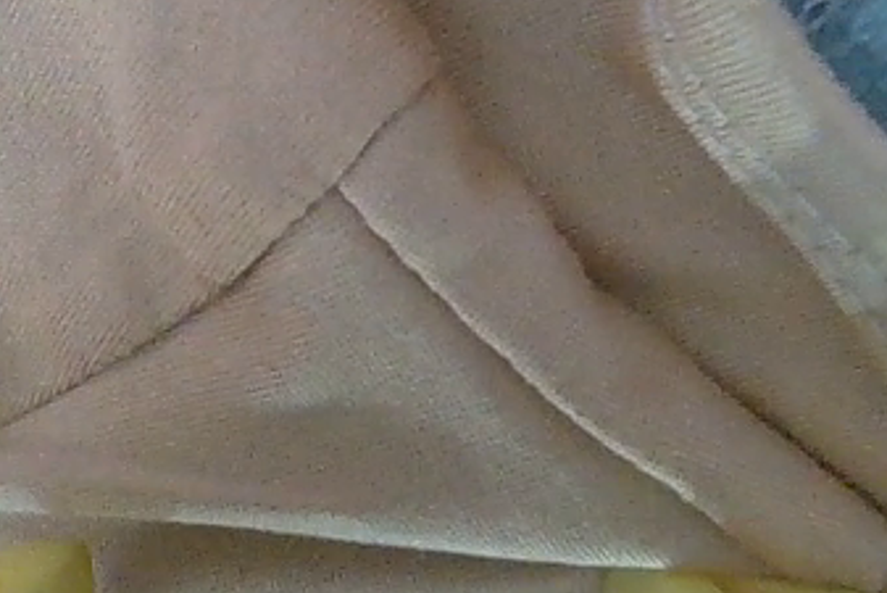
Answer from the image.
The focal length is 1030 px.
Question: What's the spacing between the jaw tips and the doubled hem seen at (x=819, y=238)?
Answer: 5.0 cm in a straight line.

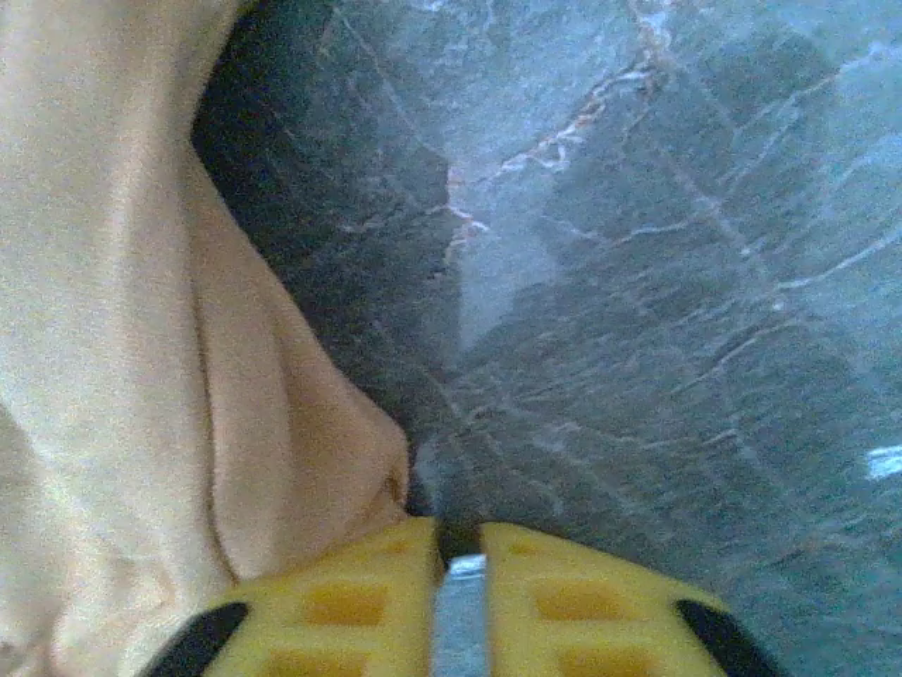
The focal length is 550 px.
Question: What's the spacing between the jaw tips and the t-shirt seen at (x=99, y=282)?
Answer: 6.6 cm in a straight line.

